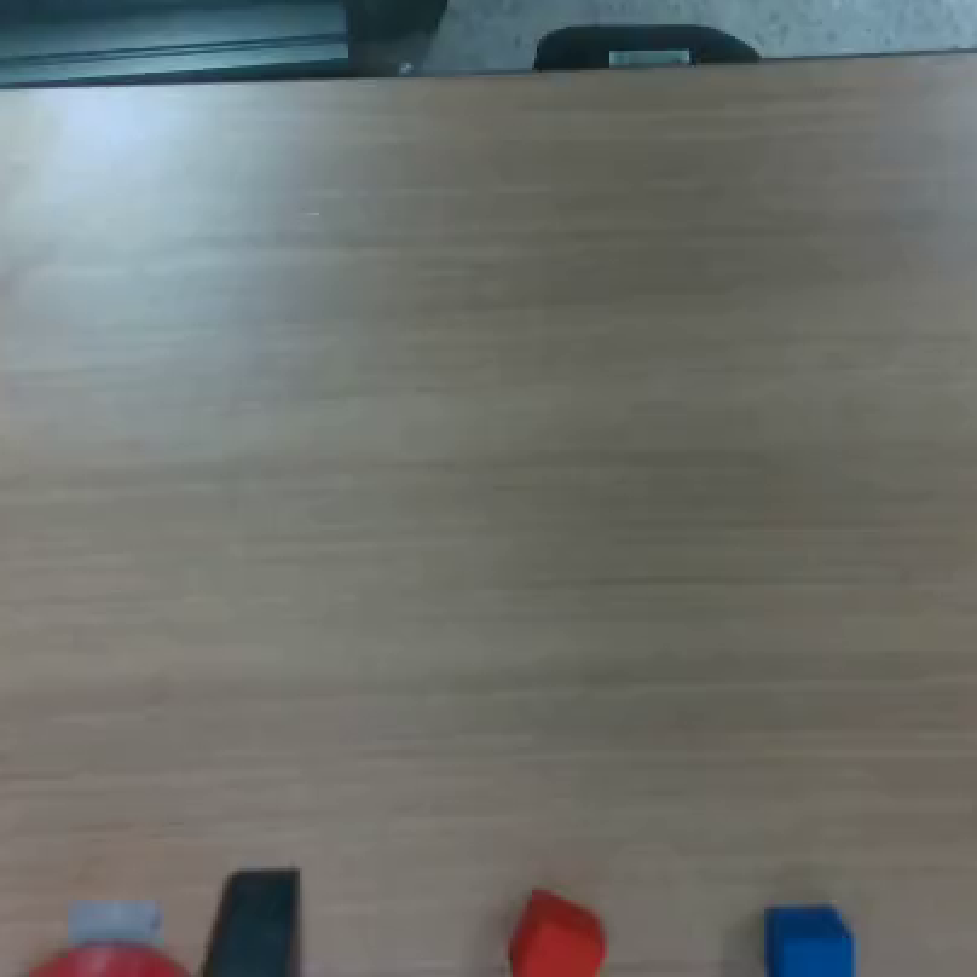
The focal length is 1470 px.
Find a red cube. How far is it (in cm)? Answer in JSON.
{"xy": [557, 939], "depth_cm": 52.1}
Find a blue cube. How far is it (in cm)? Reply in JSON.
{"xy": [806, 939], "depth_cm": 52.7}
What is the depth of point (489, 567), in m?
0.531
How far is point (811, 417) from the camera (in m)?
0.528
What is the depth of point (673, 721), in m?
0.540
